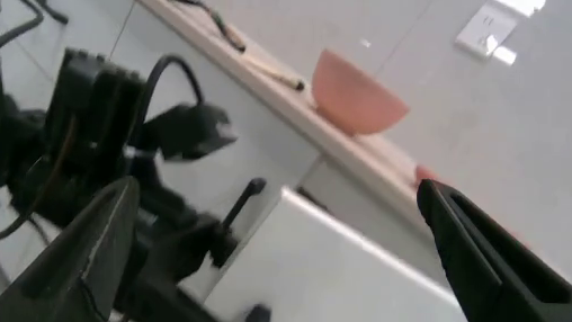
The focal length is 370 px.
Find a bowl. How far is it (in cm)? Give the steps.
Pixel: (358, 94)
Edges: (314, 71), (388, 128)
Apparent span = sqrt((388 - 314)^2 + (128 - 71)^2) = 93 px
Real span: about 12.4 cm
Distance = focal length * real span / apparent span = 370 * 12.4 / 93 = 49.3 cm
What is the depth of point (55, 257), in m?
0.085
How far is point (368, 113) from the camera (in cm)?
47.1
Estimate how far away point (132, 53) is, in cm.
57.7
